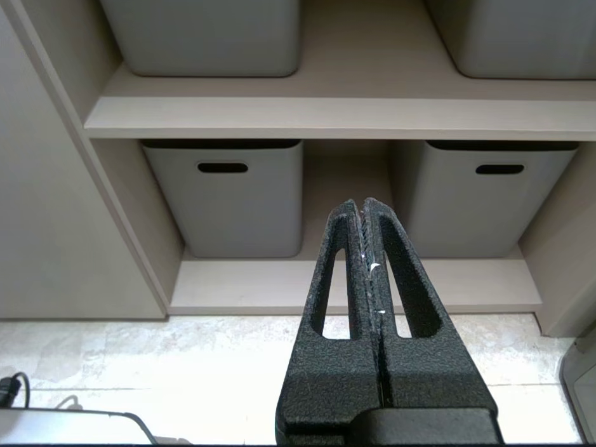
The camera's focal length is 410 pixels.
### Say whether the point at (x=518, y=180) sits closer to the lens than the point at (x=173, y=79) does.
No.

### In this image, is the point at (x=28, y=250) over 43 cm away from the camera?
Yes.

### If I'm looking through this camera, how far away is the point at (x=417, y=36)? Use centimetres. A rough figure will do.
About 62 cm.

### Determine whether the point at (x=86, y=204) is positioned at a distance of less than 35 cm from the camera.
No.

